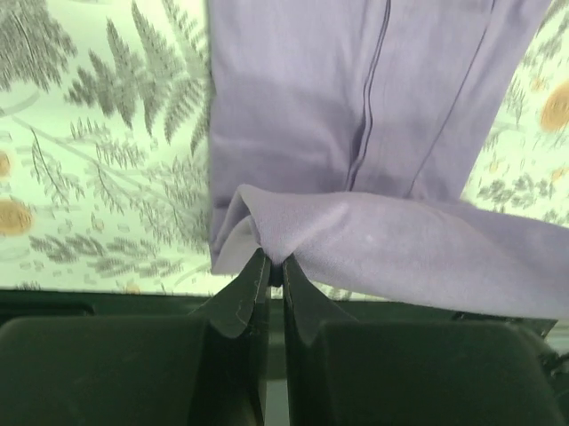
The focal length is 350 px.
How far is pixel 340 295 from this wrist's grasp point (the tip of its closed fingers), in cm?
23.1

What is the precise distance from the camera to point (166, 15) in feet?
0.666

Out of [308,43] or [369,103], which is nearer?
[308,43]

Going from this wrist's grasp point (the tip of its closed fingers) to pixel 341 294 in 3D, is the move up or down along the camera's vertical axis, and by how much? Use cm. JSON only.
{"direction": "down", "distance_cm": 6.3}

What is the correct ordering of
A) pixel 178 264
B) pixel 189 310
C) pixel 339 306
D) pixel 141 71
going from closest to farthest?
pixel 339 306 < pixel 141 71 < pixel 178 264 < pixel 189 310

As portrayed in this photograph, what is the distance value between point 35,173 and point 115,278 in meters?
0.099

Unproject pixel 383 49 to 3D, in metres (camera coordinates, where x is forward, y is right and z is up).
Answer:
(0.244, 0.075, 0.118)

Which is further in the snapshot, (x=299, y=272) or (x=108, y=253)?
(x=108, y=253)

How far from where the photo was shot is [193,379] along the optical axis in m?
0.041

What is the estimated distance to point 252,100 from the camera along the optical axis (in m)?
0.238

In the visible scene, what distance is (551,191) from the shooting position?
37.0 centimetres

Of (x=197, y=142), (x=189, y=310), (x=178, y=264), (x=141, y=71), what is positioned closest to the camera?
(x=141, y=71)

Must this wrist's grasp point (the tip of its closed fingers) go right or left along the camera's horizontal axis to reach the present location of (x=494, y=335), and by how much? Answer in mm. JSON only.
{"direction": "right", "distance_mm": 22}

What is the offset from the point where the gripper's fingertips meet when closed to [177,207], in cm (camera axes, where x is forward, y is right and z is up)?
(11.5, -7.4, 2.5)

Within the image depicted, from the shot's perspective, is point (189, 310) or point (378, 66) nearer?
point (378, 66)

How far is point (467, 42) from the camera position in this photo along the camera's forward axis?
258mm

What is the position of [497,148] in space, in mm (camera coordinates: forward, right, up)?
(321, 205, 63)

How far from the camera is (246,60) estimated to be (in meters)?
0.226

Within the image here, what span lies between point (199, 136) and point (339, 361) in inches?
8.76

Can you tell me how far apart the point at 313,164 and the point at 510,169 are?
0.697 feet

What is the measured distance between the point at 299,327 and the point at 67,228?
0.238 meters

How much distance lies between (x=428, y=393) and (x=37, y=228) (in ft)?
0.922

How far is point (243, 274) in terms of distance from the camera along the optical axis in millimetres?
110

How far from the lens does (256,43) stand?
223 mm

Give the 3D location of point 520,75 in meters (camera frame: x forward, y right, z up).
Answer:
(0.288, 0.204, 0.118)

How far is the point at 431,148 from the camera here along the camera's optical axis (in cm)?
29.2

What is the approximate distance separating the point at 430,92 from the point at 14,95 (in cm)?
28.2
